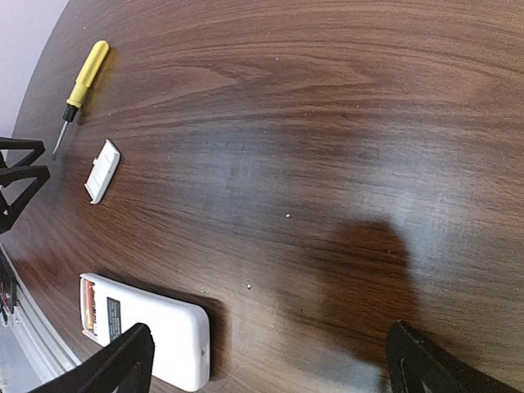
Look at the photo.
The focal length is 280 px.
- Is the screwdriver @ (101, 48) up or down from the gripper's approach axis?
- up
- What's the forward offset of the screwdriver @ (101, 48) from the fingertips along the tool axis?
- approx. 22.7 centimeters
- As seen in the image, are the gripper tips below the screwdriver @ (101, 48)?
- yes
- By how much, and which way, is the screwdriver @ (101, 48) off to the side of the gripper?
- 18.8 centimeters to the left
